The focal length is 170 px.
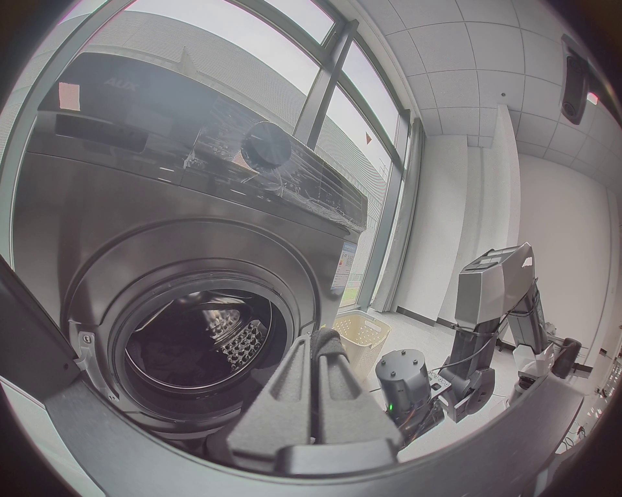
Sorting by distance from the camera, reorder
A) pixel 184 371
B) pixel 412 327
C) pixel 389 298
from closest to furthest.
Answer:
pixel 184 371, pixel 412 327, pixel 389 298

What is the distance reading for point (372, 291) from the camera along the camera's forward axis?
199.6cm

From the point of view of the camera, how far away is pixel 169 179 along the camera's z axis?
125mm

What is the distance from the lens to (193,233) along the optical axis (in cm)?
15.9

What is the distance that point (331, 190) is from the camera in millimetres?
287

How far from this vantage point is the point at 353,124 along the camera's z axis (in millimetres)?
1260

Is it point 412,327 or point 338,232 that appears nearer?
point 338,232

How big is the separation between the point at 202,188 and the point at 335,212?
213mm

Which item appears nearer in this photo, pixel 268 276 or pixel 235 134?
pixel 235 134

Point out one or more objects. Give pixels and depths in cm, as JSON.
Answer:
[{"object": "basket", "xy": [359, 333], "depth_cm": 93.5}]

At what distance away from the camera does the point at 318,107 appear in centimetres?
81.7

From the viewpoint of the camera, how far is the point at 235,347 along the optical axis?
472mm

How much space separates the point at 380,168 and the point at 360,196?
169.8cm

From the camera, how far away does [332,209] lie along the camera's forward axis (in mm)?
288

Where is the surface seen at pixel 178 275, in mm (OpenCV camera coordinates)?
(-149, 31, 159)

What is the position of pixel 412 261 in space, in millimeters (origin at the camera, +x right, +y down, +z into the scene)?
(1394, 183, 2072)

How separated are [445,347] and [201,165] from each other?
85.91 inches

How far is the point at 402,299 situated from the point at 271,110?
251.8 centimetres
